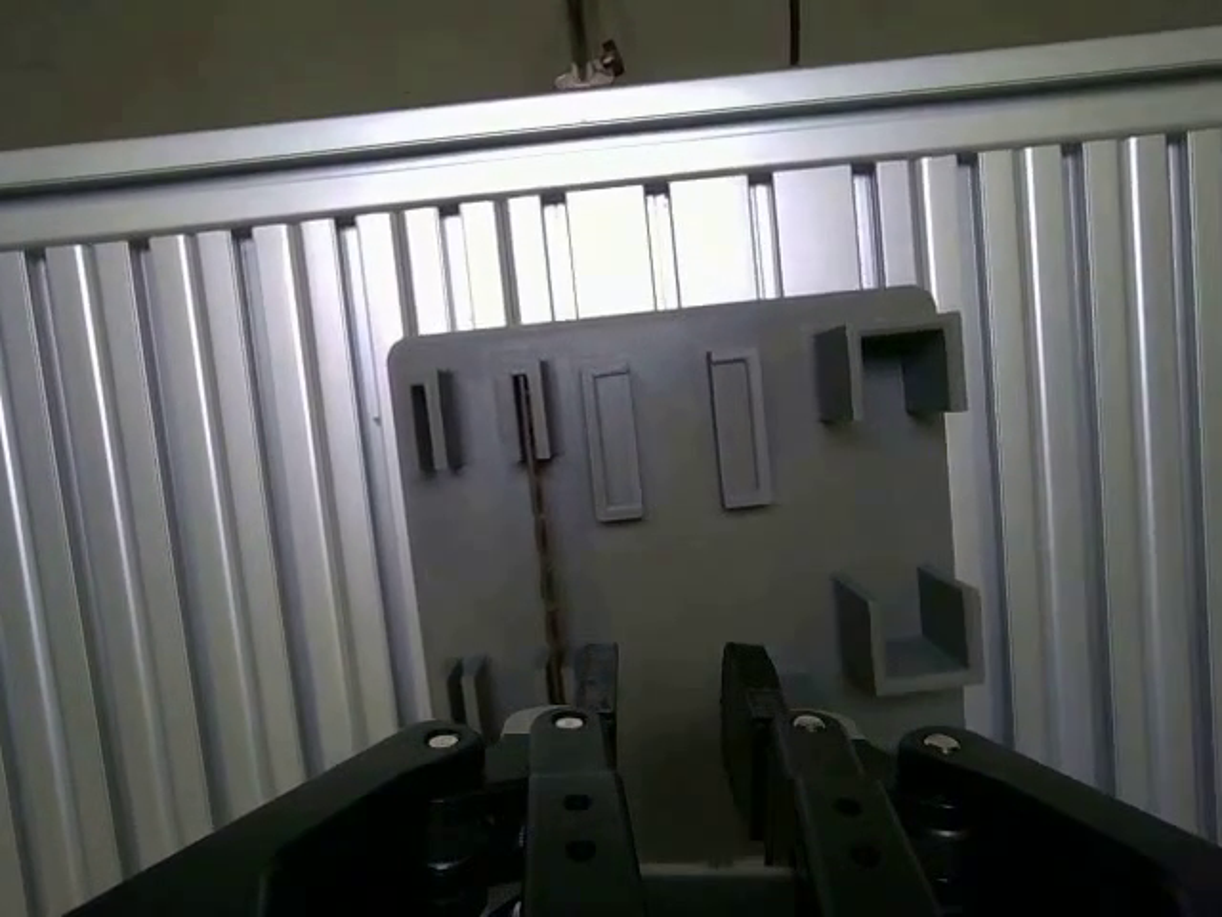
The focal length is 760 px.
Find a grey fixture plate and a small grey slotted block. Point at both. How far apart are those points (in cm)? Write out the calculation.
Grey fixture plate: at (749, 491), depth ~ 27.7 cm
Small grey slotted block: at (944, 658), depth ~ 26.7 cm
Offset across the image ~ 9.0 cm
Depth offset = 27.7 - 26.7 = 1.0 cm
Distance = sqrt(offset across the image**2 + depth offset**2) = sqrt(9.0**2 + 1.0**2) = 9.1 cm
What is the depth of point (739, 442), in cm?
27.7
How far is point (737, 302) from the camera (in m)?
0.280
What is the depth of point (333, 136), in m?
0.280
